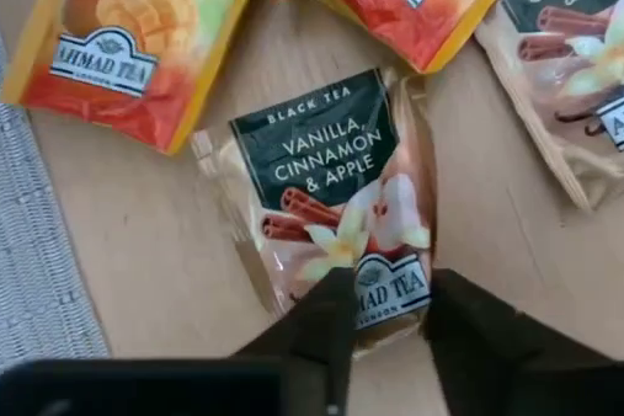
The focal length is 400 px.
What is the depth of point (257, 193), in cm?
9.8
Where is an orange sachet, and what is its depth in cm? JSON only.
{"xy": [116, 59], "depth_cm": 10.0}
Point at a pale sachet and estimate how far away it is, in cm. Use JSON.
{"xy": [337, 196], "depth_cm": 9.7}
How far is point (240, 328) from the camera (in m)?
0.101
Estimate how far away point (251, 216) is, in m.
0.099
